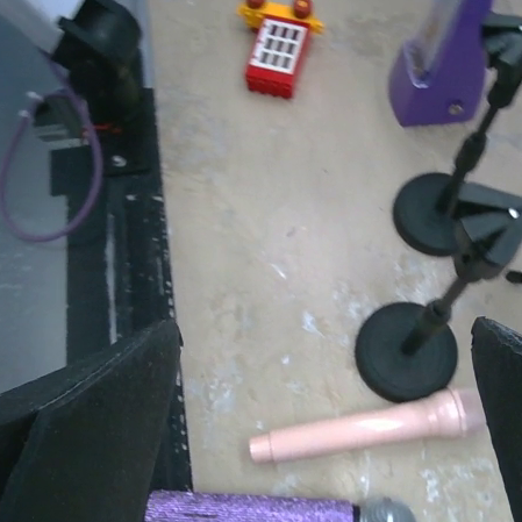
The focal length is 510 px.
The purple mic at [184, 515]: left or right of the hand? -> left
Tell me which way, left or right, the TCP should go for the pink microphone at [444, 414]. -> right
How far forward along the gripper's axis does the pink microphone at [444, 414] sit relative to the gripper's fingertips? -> about 14.6 cm
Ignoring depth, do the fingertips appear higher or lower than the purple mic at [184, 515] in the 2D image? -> higher
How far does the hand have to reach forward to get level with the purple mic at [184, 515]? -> about 6.2 cm
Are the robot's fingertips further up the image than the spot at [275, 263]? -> no
